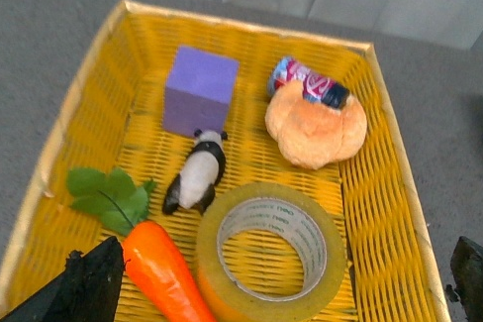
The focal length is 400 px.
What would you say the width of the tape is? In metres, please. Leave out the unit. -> 0.112
